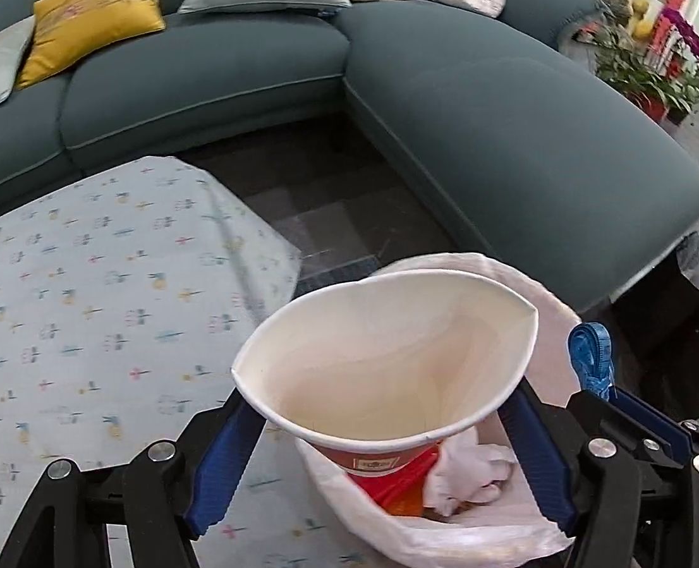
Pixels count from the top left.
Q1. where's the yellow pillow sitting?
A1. The yellow pillow is on the sofa.

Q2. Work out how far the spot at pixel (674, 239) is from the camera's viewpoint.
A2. 597 millimeters

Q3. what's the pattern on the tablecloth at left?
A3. It has small scattered multicolored motifs on a pale background.

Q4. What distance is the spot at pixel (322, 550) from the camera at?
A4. 208 millimeters

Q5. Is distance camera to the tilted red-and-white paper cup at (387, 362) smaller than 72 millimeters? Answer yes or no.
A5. No

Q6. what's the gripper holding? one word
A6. Cup

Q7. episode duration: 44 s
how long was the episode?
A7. The episode lasted 44 s.

